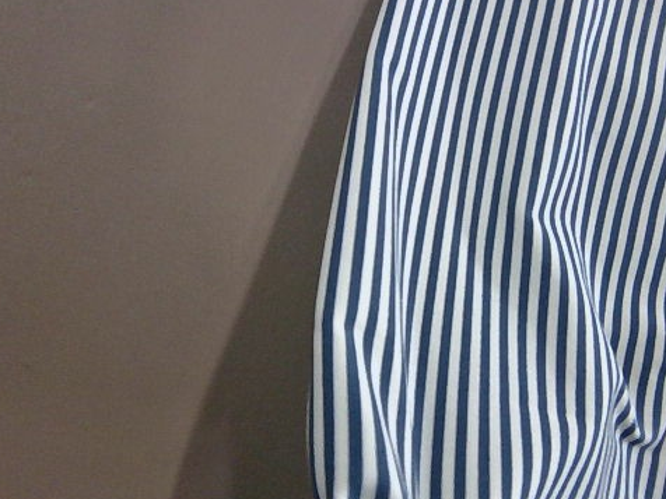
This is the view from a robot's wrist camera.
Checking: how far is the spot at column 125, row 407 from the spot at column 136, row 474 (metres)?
0.022 meters
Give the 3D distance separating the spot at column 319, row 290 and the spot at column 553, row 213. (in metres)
0.090 meters
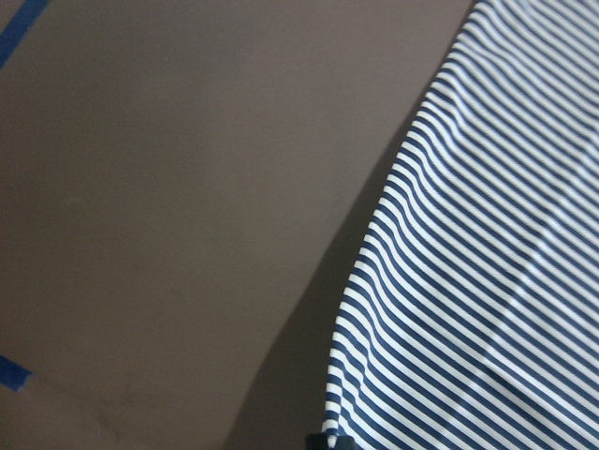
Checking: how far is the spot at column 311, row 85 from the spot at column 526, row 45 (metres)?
0.115 meters
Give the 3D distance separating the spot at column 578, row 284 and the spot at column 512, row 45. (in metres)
0.124 meters
